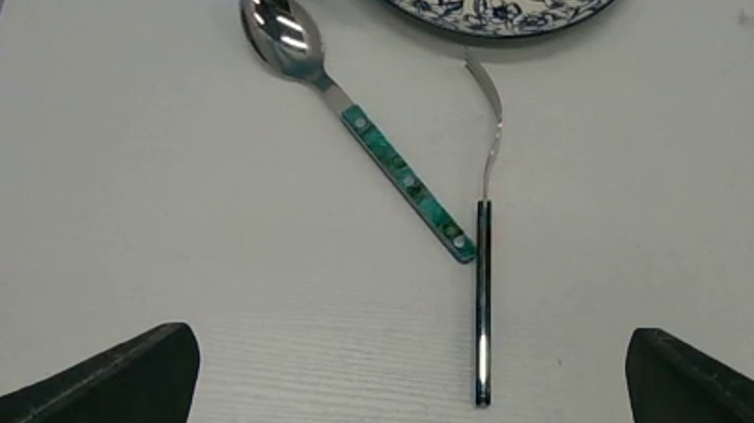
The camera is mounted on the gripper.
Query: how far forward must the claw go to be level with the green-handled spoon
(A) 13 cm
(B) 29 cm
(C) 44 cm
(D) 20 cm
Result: B
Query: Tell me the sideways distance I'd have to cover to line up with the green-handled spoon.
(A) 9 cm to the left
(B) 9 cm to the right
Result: A
